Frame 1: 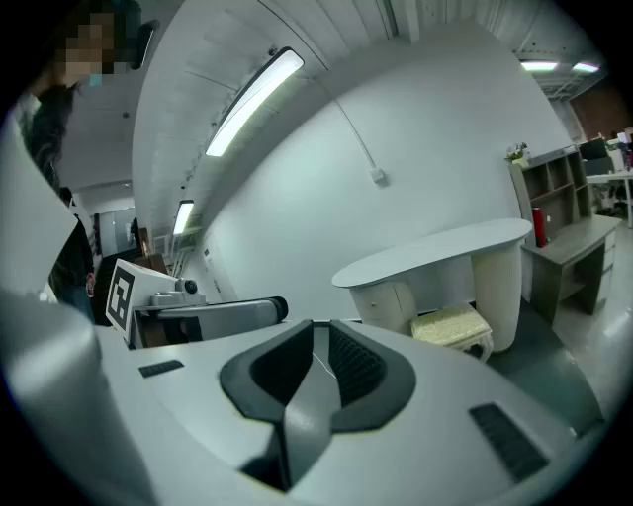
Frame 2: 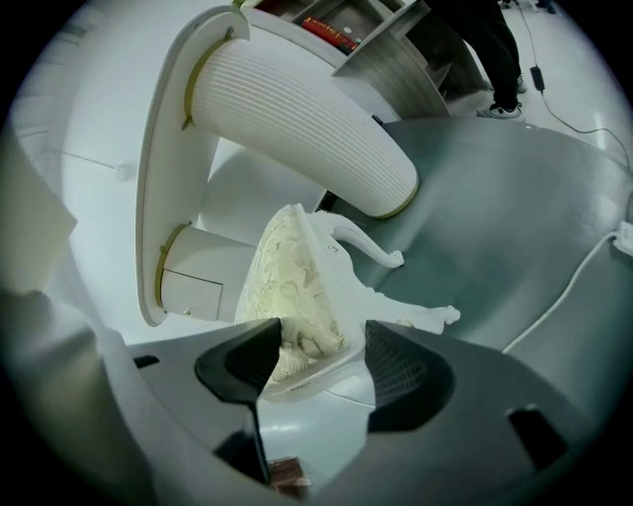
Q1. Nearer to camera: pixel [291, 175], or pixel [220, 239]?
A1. Pixel [220, 239].

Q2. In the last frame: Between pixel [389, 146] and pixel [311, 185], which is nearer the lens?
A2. Pixel [389, 146].

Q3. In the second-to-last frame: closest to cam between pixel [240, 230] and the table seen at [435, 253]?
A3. The table seen at [435, 253].

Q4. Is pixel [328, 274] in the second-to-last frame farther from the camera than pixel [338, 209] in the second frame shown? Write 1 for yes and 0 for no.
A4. 1

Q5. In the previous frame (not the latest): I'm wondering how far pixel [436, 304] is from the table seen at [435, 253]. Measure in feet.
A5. 2.3 ft.

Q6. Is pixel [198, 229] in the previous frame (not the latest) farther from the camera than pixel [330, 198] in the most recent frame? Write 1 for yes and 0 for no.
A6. 1

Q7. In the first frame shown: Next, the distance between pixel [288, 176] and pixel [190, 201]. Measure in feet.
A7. 5.0 ft.

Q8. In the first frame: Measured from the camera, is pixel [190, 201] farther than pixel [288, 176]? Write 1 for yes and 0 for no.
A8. 1

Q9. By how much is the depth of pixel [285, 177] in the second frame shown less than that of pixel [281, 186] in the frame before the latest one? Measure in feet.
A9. 2.3 ft.

